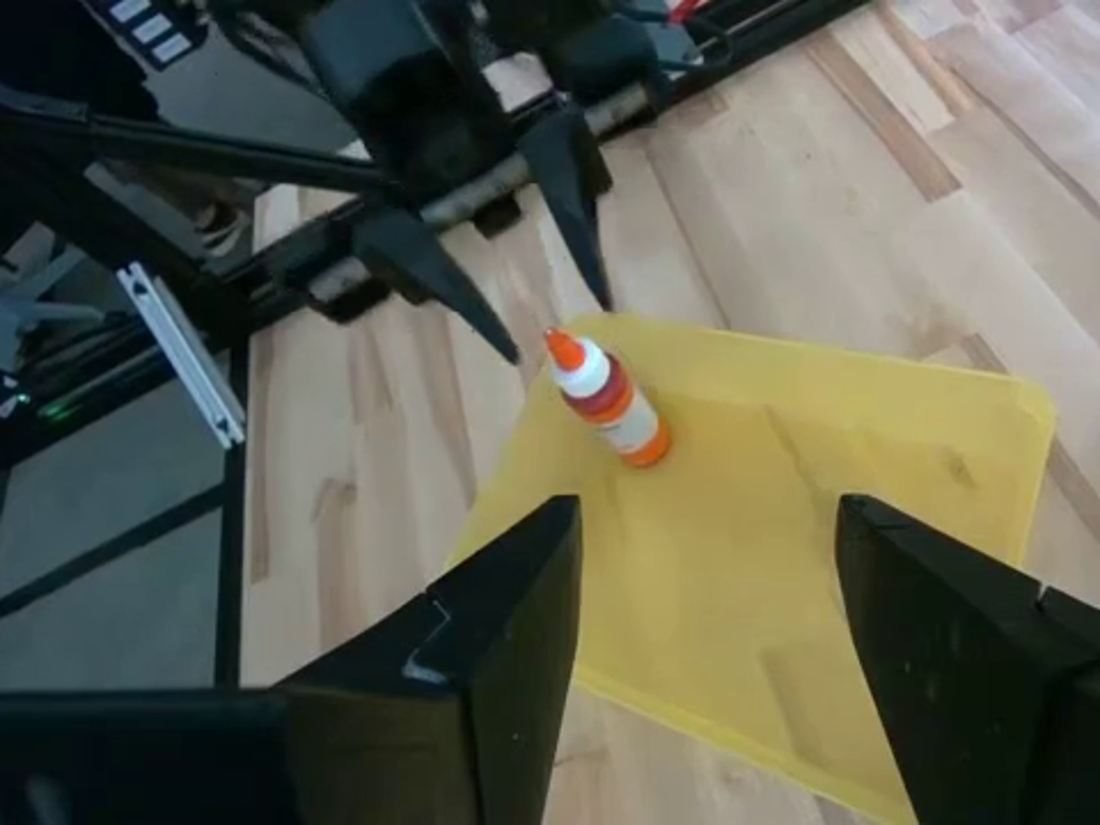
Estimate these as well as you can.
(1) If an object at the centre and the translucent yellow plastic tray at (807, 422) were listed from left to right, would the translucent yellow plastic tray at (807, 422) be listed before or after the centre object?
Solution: After
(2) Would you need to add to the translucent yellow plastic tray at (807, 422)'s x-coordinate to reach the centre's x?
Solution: No
